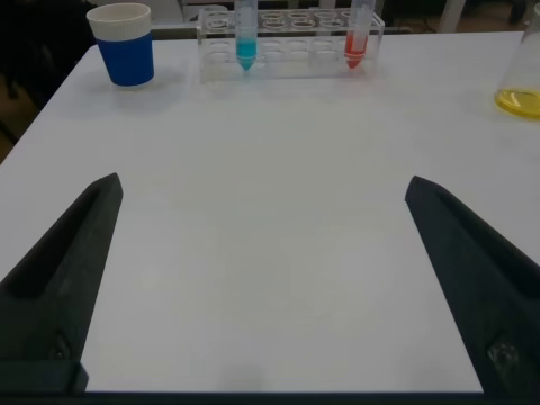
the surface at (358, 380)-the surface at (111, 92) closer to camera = surface at (358, 380)
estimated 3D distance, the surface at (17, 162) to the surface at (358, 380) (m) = 0.371
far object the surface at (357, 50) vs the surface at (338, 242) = surface at (357, 50)
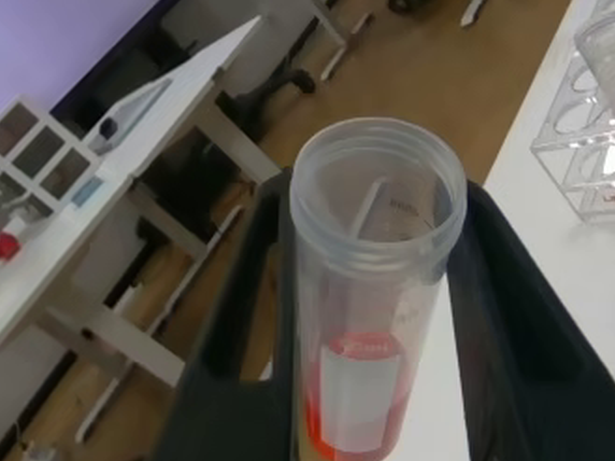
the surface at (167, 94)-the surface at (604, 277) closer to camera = surface at (604, 277)
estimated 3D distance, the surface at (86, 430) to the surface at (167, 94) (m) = 1.362
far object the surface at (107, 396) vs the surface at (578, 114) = surface at (107, 396)
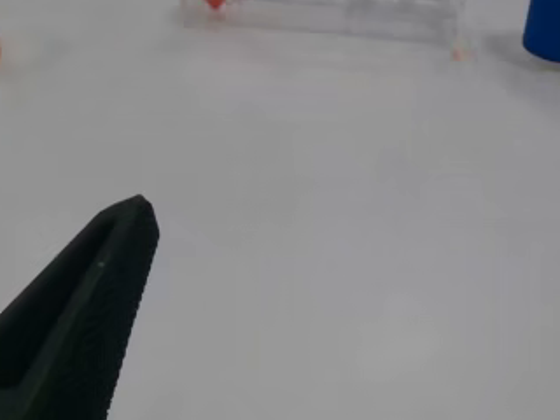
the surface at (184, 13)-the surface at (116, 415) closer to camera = surface at (116, 415)
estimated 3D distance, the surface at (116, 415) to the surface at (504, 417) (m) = 0.165
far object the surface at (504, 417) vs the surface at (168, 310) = surface at (168, 310)
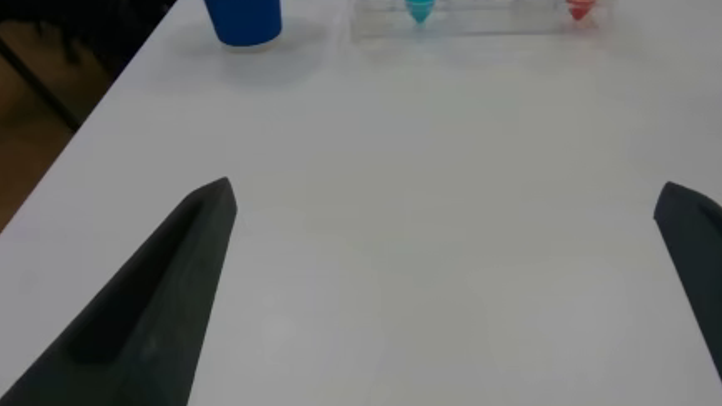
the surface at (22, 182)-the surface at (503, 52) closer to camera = surface at (503, 52)
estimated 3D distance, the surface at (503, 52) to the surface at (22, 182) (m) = 1.563
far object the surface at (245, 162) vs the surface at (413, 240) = surface at (245, 162)
